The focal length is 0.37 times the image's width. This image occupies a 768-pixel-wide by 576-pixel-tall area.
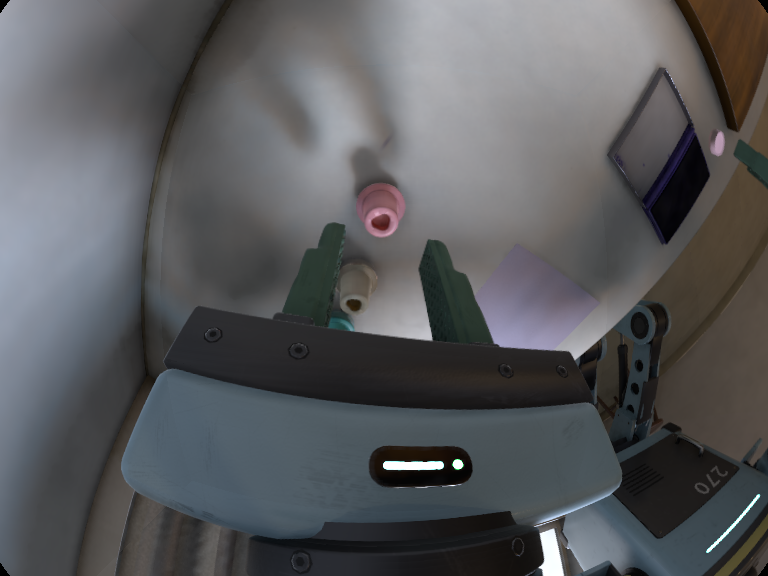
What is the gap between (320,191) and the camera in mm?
186

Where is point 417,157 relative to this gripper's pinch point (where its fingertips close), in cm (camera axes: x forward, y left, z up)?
(2.3, -2.2, 6.4)

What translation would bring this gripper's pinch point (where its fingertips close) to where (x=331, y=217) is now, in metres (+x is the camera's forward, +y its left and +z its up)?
(0.047, 0.038, 0.029)

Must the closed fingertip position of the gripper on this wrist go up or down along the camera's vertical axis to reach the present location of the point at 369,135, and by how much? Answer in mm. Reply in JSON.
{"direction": "up", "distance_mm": 76}

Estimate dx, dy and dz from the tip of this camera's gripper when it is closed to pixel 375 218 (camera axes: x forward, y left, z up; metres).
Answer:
(0.014, 0.005, 0.019)

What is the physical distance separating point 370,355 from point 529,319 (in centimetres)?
25.2

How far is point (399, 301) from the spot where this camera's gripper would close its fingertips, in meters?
0.100

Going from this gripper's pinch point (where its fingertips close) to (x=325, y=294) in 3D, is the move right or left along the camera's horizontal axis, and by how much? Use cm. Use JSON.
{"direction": "left", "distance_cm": 2.0}

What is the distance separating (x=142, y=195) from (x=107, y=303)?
0.099 metres

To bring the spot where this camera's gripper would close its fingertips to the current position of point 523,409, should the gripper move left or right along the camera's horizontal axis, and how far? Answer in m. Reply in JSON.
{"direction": "right", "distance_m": 0.033}

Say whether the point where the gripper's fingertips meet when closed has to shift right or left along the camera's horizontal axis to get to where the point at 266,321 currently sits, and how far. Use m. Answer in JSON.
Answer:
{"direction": "left", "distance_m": 0.028}

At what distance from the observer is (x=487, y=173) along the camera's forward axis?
18.0cm

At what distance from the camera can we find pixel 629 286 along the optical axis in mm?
243

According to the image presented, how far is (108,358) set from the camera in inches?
7.33

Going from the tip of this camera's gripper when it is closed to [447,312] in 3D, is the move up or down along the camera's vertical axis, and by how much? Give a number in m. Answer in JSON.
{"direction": "down", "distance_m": 0.031}

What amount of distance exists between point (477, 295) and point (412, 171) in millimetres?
123

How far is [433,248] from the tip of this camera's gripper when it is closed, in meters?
0.027

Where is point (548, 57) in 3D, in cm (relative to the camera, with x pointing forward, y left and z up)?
(12.5, -11.2, 15.7)

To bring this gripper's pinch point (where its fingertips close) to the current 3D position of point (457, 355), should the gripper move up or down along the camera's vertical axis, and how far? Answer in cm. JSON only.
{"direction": "down", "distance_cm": 3.8}

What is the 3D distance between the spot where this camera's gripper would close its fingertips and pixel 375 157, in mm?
68
